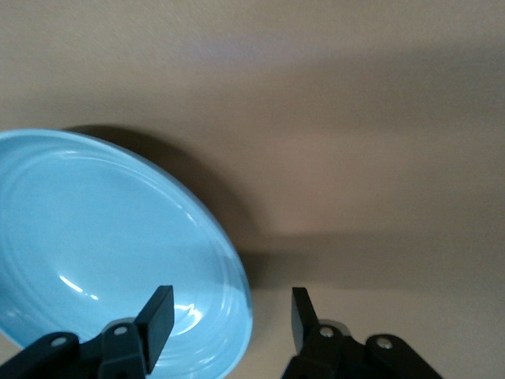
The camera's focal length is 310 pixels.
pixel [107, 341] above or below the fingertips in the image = below
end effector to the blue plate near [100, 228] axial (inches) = 1.1
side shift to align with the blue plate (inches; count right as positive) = -3.3
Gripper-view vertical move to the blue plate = up
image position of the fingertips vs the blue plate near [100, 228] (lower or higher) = lower
